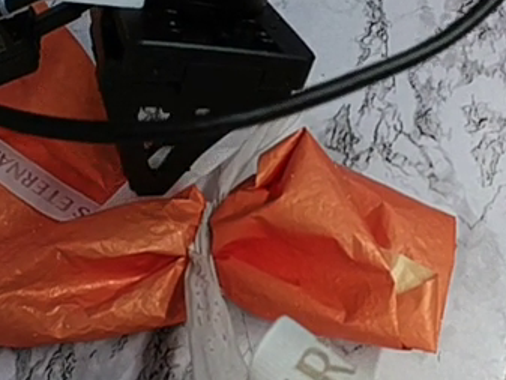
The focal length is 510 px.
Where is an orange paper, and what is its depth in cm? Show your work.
Pixel: (322, 247)
Edges: (232, 195), (441, 317)
Size in the image = √((441 - 232)² + (317 - 195)²) = 242 px
Real size ≈ 10.4 cm
Distance = focal length × real size / size in the image = 510 × 10.4 / 242 = 21.9 cm
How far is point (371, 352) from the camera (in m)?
0.231
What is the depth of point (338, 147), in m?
0.300
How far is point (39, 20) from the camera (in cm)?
15.6
